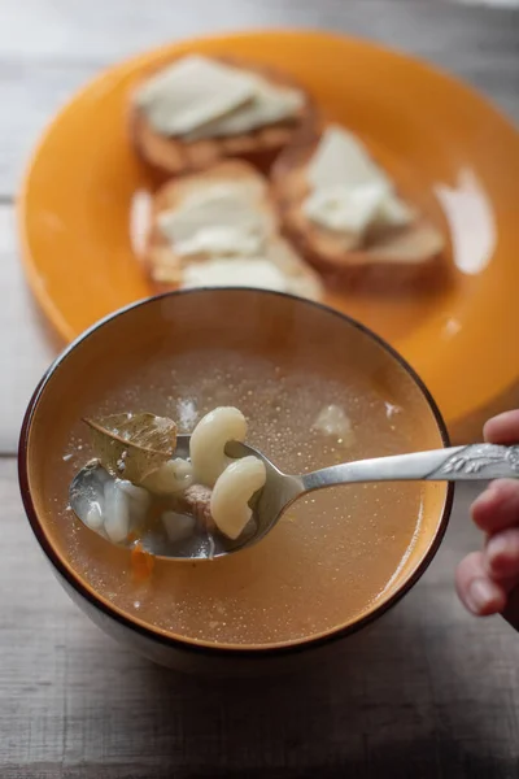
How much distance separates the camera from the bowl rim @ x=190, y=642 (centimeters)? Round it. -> The depth is 39 centimeters.
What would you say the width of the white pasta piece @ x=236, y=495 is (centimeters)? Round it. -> I'd estimate 1 centimeter.
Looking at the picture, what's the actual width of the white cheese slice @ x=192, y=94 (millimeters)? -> 34 millimeters wide.
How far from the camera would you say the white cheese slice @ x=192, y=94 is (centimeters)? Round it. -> 66 centimeters or so.
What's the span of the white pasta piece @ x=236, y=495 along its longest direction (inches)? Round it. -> My estimate is 1 inch.
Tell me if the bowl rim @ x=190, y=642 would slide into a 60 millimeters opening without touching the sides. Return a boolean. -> False
